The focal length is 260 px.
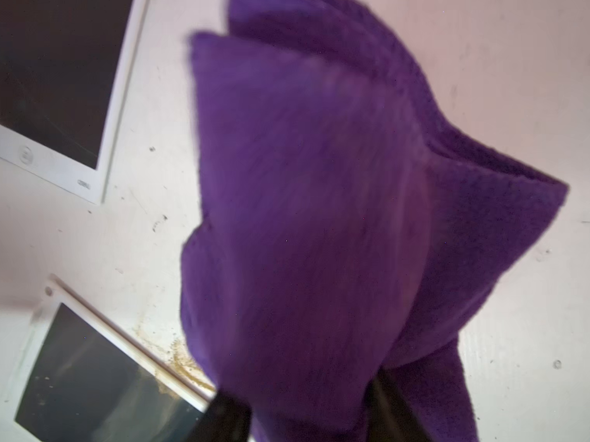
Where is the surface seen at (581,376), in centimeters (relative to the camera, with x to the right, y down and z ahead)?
(19.9, 10.0, 16.8)

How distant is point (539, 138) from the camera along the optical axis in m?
0.159

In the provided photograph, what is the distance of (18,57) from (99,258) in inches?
6.97

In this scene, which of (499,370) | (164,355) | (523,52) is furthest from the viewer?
(164,355)

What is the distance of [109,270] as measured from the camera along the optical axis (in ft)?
0.796

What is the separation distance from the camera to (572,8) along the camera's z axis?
14.8 centimetres

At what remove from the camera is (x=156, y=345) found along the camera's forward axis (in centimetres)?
24.0

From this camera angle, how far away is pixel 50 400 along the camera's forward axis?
0.273 meters

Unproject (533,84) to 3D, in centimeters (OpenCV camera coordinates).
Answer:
(15.4, -8.2, 15.7)

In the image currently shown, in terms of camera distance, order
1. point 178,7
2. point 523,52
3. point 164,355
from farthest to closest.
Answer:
1. point 164,355
2. point 178,7
3. point 523,52

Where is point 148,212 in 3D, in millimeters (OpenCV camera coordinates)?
(-123, -7, 228)

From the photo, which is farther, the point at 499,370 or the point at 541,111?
the point at 499,370

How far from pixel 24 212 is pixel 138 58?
0.567 ft

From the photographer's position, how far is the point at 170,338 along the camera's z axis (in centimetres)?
23.7

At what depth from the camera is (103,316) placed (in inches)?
9.82

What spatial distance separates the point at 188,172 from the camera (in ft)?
0.709

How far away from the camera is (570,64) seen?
15.2 centimetres

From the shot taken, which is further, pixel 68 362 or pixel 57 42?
pixel 68 362

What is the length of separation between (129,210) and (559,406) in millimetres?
358

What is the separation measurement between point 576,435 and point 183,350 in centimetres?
30.5

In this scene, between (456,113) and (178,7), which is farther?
(178,7)

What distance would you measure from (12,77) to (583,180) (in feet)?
1.487

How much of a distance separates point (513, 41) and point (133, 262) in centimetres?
32.4
